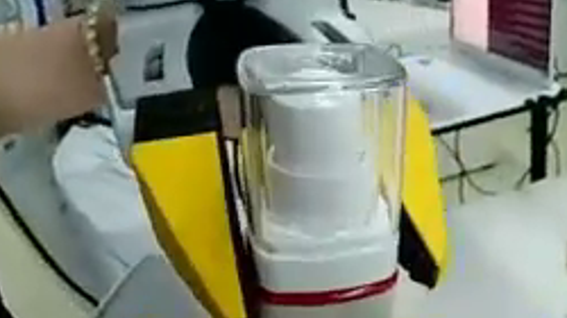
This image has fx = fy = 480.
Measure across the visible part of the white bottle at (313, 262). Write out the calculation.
Actual size ≈ 2.5 cm
Edge pixels: (257, 262), (395, 262)
Size in pixels = 395 − 257 = 138 px
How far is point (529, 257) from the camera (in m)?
0.508
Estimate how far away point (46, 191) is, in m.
0.749
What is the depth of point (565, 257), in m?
0.489
